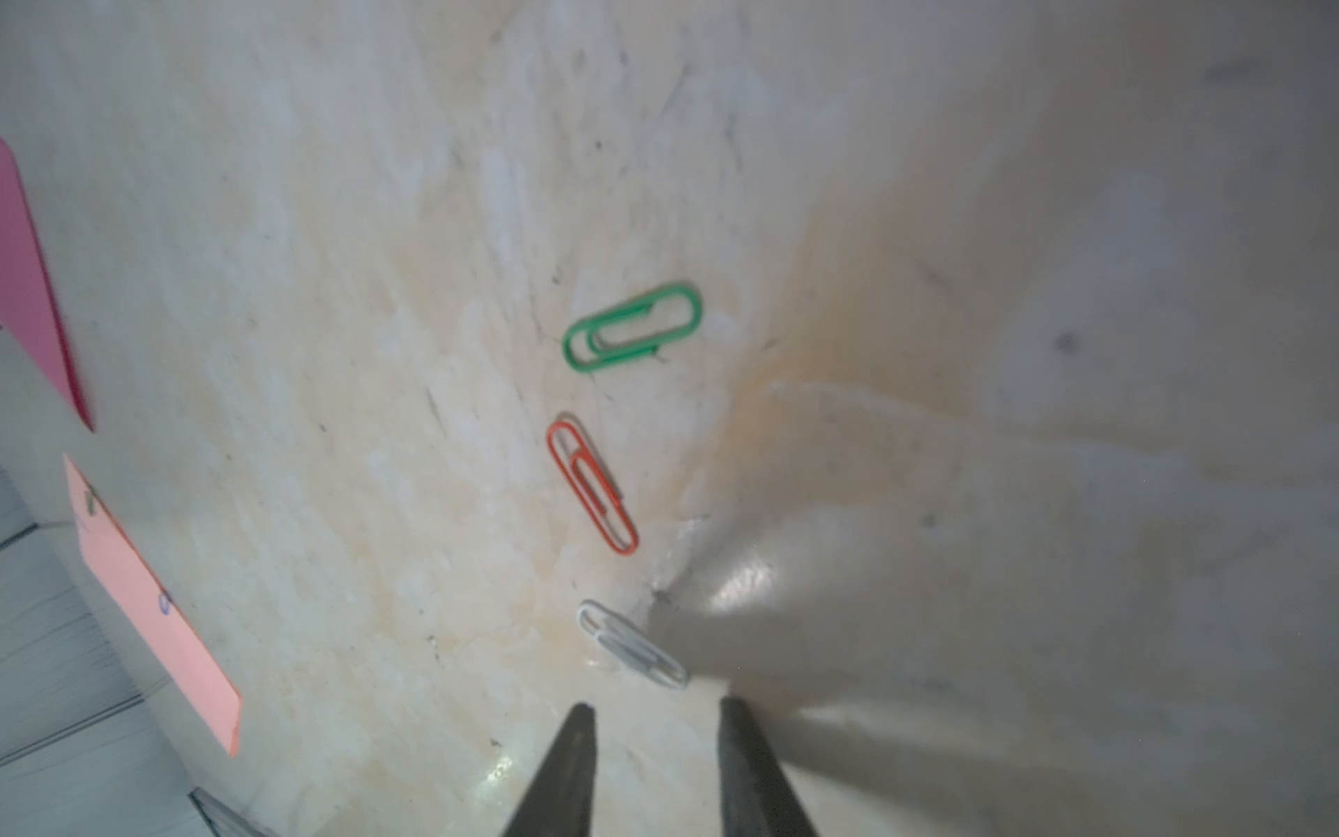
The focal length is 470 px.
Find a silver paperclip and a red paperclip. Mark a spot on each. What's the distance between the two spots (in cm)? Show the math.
Silver paperclip: at (602, 623), depth ≈ 10.3 cm
Red paperclip: at (583, 457), depth ≈ 9.0 cm
Difference across the image ≈ 3.4 cm
Depth difference = 10.3 - 9.0 = 1.3 cm
Distance = √(difference across the image² + depth difference²) = √(3.4² + 1.3²) = 3.6 cm
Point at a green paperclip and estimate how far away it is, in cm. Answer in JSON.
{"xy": [611, 353], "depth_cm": 7.9}
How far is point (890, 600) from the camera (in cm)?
6.9
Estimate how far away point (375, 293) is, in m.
0.10
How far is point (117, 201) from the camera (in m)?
0.15
